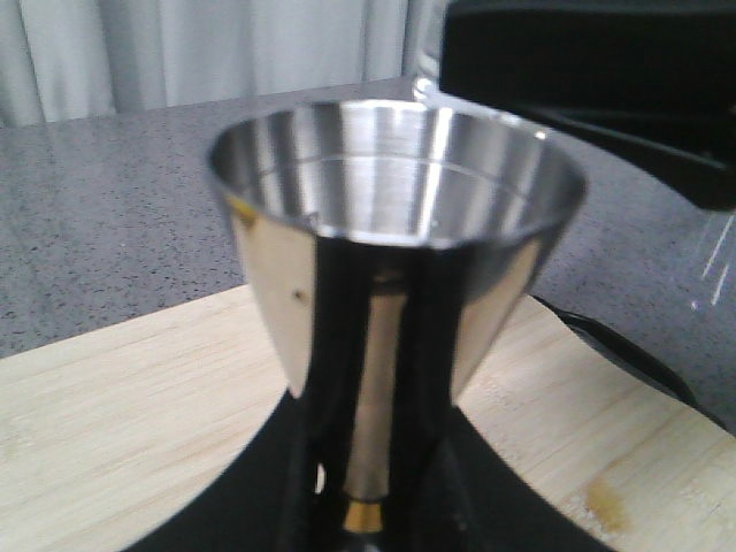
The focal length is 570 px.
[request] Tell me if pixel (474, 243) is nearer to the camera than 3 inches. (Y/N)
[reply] Y
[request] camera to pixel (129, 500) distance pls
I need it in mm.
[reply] 198 millimetres
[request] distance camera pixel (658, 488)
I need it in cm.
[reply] 21.9 centimetres
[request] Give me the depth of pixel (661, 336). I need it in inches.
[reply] 12.8 inches
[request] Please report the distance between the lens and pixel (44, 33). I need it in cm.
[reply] 48.5 centimetres
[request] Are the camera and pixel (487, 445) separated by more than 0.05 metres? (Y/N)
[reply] Y
